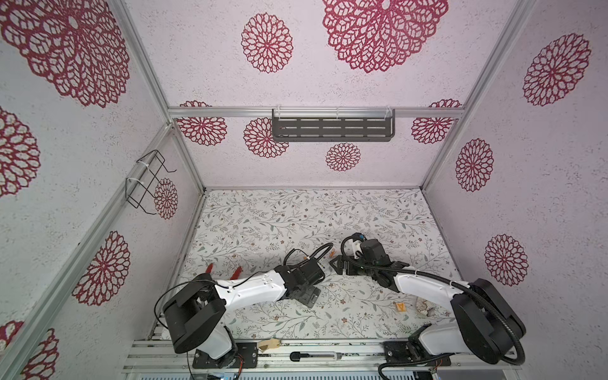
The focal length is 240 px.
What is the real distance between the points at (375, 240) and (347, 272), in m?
0.15
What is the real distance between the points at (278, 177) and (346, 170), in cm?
35.4
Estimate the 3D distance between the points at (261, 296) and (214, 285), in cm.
12.0
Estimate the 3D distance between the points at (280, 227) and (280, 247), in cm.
10.6
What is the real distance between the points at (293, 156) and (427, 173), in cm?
69.3
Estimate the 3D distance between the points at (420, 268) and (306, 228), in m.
0.50
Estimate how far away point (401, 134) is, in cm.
105.4
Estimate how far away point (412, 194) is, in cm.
121.8
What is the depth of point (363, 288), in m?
0.90
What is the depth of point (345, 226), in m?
1.08
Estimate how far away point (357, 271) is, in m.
0.79
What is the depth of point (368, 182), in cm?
127.3
